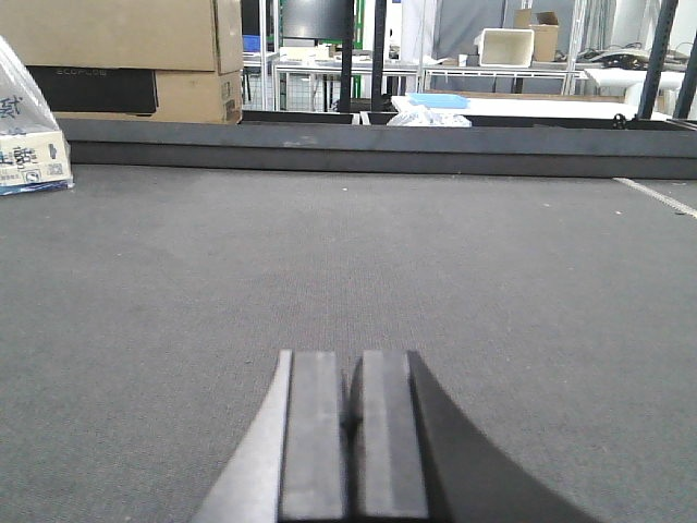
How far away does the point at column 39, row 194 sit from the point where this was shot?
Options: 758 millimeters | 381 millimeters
758 millimeters
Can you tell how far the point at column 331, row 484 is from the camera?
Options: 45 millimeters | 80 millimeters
80 millimeters
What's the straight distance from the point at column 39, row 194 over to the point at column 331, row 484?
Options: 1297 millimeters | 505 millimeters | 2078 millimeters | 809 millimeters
809 millimeters
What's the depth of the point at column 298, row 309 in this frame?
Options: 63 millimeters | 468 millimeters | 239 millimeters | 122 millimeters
468 millimeters
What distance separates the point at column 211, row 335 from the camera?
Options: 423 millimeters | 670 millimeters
423 millimeters
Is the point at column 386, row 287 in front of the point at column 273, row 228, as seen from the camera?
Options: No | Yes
Yes
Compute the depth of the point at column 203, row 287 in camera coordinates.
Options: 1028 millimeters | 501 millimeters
501 millimeters
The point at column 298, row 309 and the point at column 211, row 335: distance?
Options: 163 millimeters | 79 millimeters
79 millimeters
